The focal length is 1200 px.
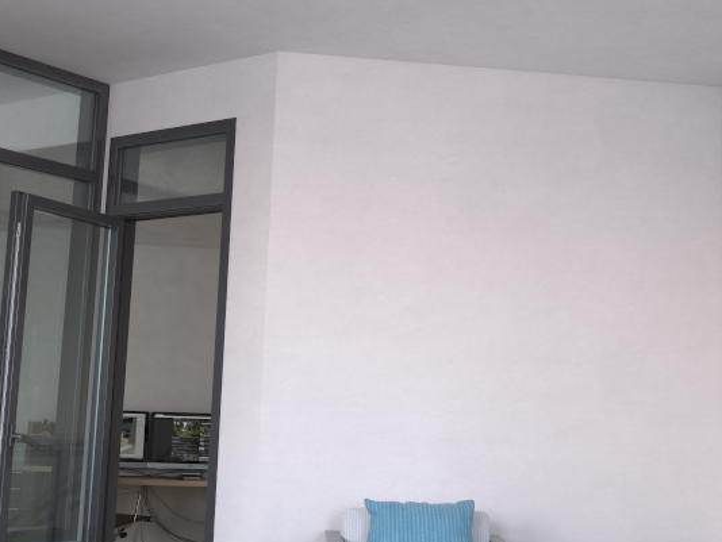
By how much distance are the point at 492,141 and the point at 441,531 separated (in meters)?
1.93

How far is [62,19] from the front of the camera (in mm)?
5435

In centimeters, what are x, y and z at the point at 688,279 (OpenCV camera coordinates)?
(164, 4, 597)

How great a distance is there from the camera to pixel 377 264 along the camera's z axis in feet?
18.8

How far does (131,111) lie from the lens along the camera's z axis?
636cm

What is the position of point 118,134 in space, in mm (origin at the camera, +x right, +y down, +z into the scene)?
(-1297, -732, 6399)

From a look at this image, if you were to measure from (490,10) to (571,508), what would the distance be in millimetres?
2378

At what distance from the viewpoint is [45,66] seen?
20.1 feet

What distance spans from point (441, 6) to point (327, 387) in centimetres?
183

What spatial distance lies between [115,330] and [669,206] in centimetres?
289

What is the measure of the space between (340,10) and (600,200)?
1.70 m

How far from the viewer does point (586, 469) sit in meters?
5.77

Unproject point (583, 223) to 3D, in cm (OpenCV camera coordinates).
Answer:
(110, -24, 592)

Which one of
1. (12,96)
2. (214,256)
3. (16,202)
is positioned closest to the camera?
(16,202)

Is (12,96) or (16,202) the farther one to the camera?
(12,96)

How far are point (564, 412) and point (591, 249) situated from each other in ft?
2.67

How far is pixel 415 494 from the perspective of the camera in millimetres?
5634

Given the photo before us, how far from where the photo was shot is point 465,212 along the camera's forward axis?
5.84 meters

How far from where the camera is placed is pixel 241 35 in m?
5.58

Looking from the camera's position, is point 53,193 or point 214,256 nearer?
point 53,193

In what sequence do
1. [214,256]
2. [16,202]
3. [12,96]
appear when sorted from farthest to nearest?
1. [214,256]
2. [12,96]
3. [16,202]

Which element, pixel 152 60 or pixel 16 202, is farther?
pixel 152 60

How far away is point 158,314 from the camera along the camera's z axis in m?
10.3
